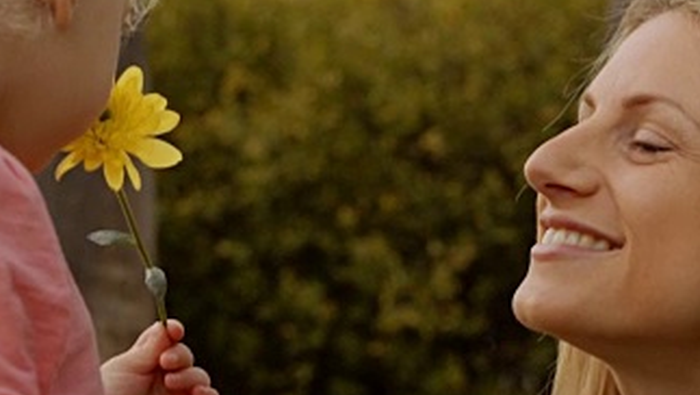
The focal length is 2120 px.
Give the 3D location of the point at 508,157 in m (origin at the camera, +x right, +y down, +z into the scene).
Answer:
(0.46, -0.12, 6.15)

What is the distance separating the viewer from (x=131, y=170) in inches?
94.4

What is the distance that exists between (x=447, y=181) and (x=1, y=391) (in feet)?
14.6

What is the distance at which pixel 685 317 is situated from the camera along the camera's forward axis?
266 centimetres

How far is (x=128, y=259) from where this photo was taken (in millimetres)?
4434

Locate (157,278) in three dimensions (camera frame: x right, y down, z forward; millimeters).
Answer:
(-209, 88, 2310)

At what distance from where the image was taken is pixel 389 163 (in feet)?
20.3

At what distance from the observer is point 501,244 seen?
20.0 ft

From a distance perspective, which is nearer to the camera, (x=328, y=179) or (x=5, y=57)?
(x=5, y=57)

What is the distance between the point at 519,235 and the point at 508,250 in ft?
0.24

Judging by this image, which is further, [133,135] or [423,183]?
[423,183]

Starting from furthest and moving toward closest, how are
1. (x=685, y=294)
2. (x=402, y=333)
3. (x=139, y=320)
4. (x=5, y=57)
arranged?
(x=402, y=333) > (x=139, y=320) > (x=685, y=294) > (x=5, y=57)

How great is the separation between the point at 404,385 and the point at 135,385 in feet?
12.5

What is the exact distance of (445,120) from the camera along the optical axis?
6237mm

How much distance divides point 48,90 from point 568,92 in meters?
4.03

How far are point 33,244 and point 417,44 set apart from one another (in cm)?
462

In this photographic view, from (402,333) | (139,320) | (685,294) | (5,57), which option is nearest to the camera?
(5,57)

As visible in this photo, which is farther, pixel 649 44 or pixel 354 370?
pixel 354 370

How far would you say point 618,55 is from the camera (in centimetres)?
284

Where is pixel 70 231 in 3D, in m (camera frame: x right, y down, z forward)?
(-0.53, 0.06, 4.02)

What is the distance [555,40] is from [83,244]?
273 cm

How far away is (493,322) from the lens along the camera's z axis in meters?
6.19

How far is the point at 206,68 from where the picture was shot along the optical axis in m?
6.52
